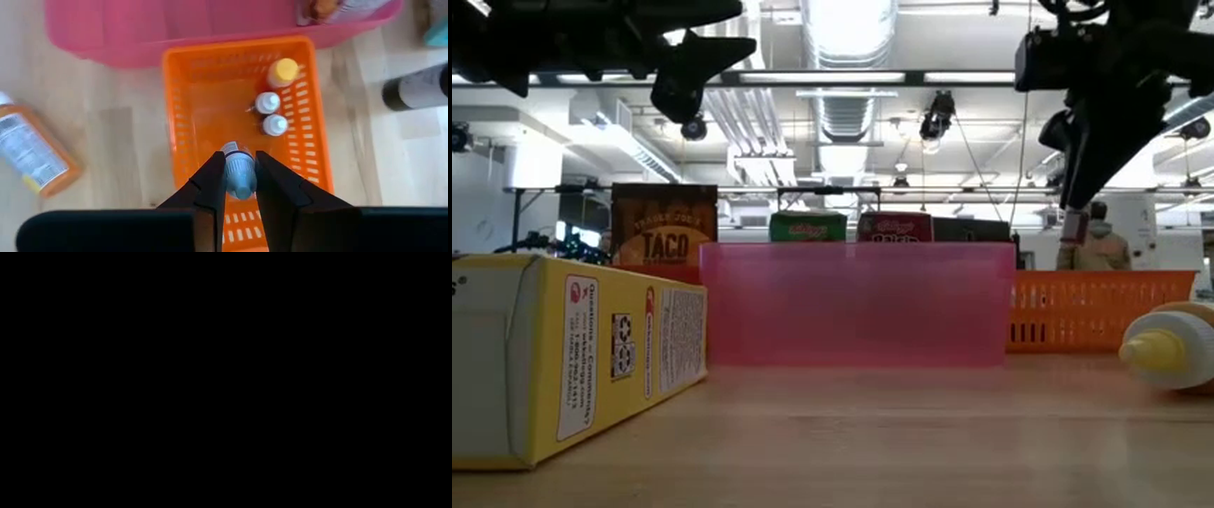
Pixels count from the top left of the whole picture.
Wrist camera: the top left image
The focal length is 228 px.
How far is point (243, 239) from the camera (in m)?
0.171
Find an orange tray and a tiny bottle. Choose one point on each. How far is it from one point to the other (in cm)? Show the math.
Orange tray: pixel (176, 141), depth ≈ 16.1 cm
Tiny bottle: pixel (238, 171), depth ≈ 9.6 cm
Offset across the image ≈ 4.0 cm
Depth offset = 16.1 - 9.6 = 6.5 cm
Distance = sqrt(offset across the image^2 + depth offset^2) = sqrt(4.0^2 + 6.5^2) = 7.6 cm
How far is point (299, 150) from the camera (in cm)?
19.5
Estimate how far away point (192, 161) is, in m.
0.201
